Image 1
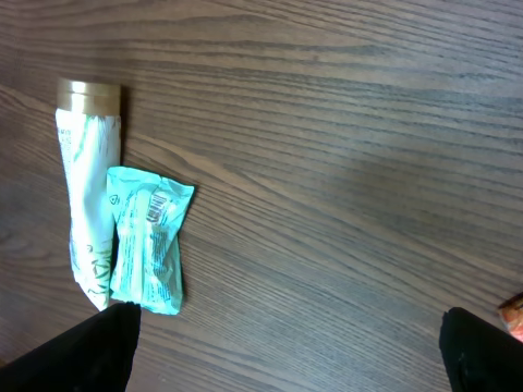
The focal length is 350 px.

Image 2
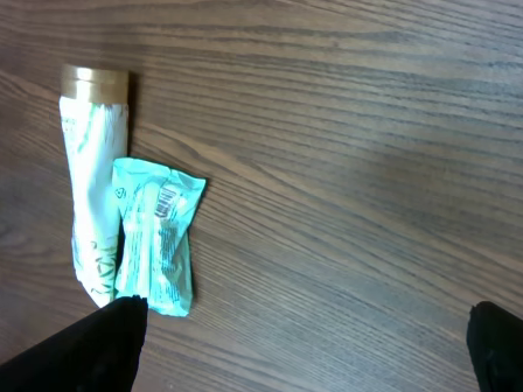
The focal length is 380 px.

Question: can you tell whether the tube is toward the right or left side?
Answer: left

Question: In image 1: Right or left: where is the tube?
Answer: left

